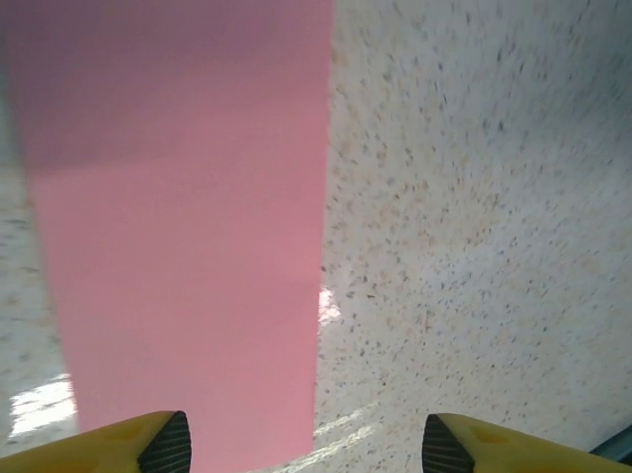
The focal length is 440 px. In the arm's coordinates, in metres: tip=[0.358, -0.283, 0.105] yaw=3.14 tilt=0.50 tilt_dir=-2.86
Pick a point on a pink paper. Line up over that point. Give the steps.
Pink paper: at (171, 118)
Going straight down, the gripper lands at: (194, 289)
Gap right in the picture ≈ -0.003 m
Gap up in the picture ≈ 0.063 m
Picture right, in the arm's axes = (cos(yaw), sin(yaw)) = (cos(3.14), sin(3.14)) = (-1.000, 0.002)
Picture up, in the arm's axes = (-sin(yaw), cos(yaw)) = (-0.002, -1.000)
Move = gap right × picture right + gap up × picture up = -0.003 × (-1.000, 0.002) + 0.063 × (-0.002, -1.000) = (0.003, -0.063) m
Target = tip + move = (0.358, -0.283) + (0.003, -0.063) = (0.361, -0.346) m
Distance to move = √(0.003² + (-0.063)²) = 0.063 m
Lined up before moving (within 0.02 m)? 0.063 ≥ 0.02, so no
